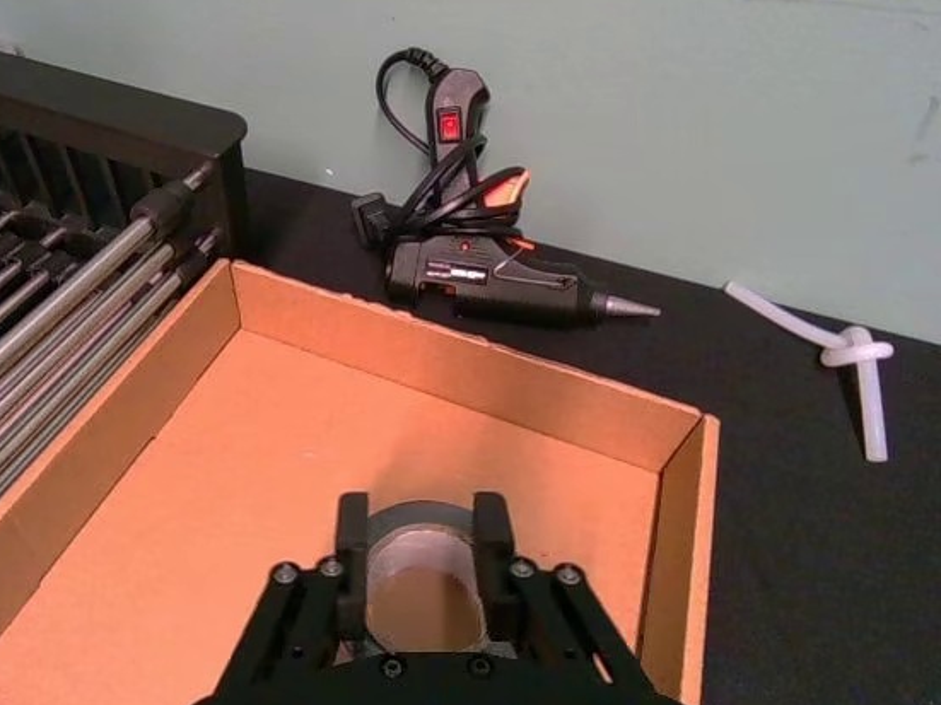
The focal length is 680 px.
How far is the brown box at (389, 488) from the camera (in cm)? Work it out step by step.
Real span ~ 21.6 cm
Edges: (12, 488), (713, 488)
Apparent span = 713 - 12 = 701 px
Distance = focal length * real span / apparent span = 680 * 21.6 / 701 = 21.0 cm
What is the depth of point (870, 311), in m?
0.315
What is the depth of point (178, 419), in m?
0.272
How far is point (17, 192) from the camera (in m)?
0.333
